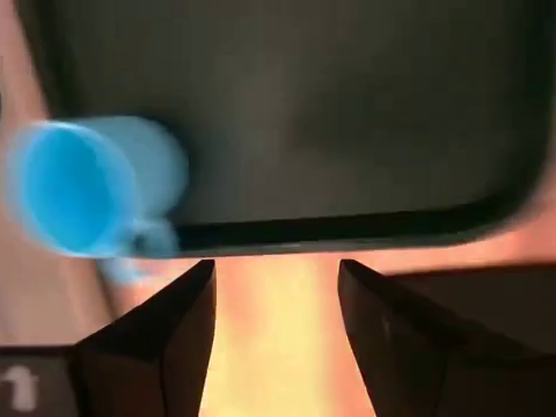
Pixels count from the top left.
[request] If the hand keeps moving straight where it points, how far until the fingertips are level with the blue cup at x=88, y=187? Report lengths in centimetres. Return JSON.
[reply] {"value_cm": 16}
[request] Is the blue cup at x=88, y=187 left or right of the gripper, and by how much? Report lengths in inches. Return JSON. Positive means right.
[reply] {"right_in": -5}
